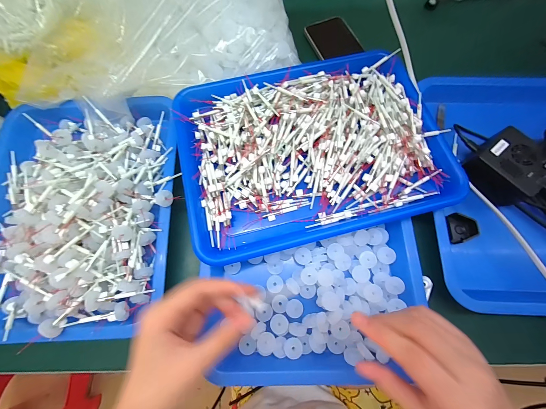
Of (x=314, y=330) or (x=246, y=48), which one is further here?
(x=246, y=48)

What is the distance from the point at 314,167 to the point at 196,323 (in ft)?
0.705

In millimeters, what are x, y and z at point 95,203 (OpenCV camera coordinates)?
(-209, -2, 279)

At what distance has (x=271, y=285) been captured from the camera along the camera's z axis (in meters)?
0.302

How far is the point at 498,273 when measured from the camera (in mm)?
313

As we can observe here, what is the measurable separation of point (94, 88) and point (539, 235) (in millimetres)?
645

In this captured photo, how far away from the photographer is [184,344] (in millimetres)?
192

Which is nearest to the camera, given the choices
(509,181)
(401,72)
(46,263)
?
(46,263)

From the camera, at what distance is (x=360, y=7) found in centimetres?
45.7

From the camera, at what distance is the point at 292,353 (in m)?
0.272

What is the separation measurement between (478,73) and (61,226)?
2.536 ft

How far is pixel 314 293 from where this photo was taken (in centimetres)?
29.6

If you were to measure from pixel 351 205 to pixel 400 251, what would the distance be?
0.270 feet

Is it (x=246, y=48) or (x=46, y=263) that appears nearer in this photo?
(x=46, y=263)

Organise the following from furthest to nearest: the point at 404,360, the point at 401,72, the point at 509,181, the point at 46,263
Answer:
the point at 401,72 > the point at 509,181 > the point at 46,263 > the point at 404,360

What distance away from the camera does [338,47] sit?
1.367 feet

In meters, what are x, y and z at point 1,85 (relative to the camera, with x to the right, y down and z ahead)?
(-0.415, -0.182, 0.363)

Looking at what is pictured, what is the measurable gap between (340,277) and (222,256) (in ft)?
0.488

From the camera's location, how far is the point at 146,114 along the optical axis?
0.367 m

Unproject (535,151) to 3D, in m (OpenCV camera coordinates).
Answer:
(0.336, -0.068, 0.303)

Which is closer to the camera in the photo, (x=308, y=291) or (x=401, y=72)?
(x=308, y=291)

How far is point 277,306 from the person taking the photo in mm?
294

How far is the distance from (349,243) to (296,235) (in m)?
0.069
